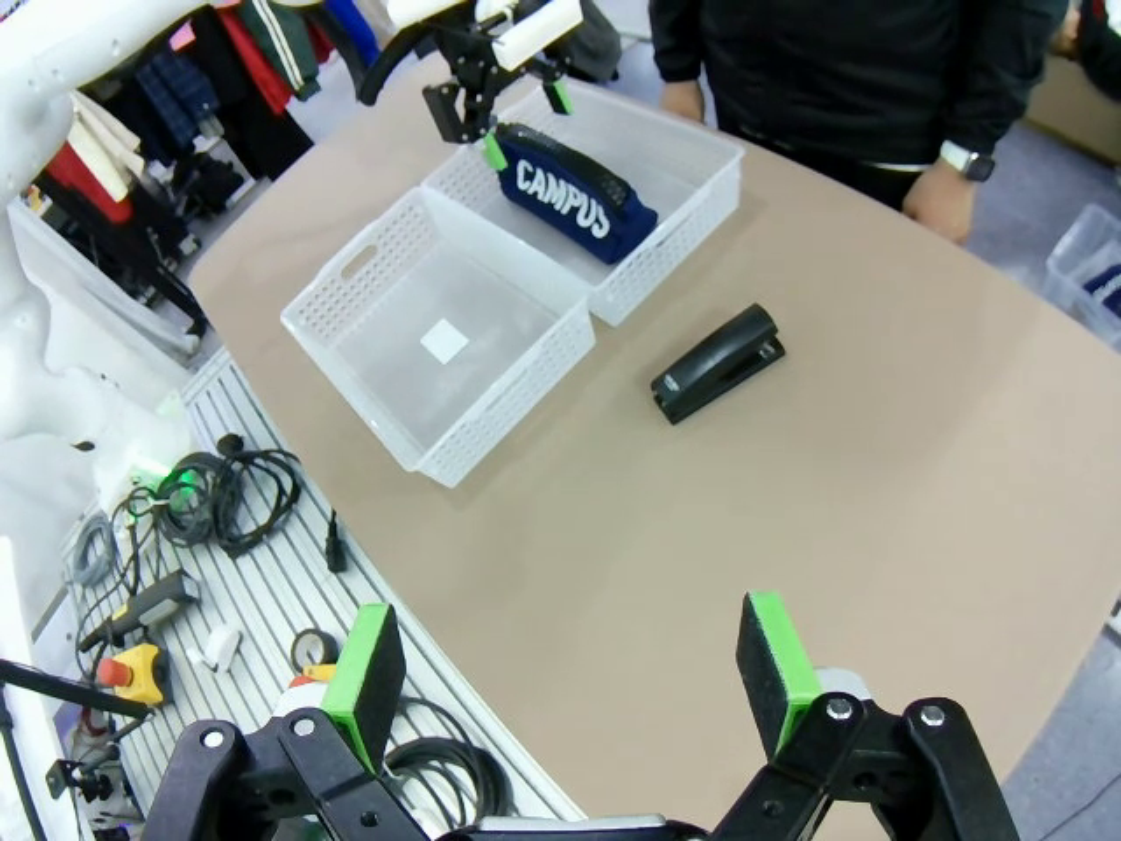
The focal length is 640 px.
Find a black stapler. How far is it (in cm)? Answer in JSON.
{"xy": [745, 346], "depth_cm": 49.2}
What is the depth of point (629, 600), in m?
0.477
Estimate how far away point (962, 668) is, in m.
0.374
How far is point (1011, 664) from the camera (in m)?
0.361
